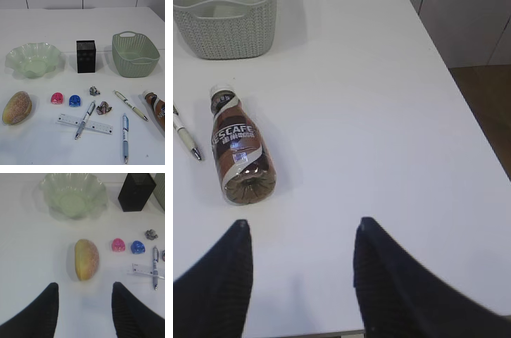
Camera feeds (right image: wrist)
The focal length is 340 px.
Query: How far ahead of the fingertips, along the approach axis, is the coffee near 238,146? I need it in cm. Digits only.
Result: 23.1
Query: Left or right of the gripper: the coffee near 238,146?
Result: left
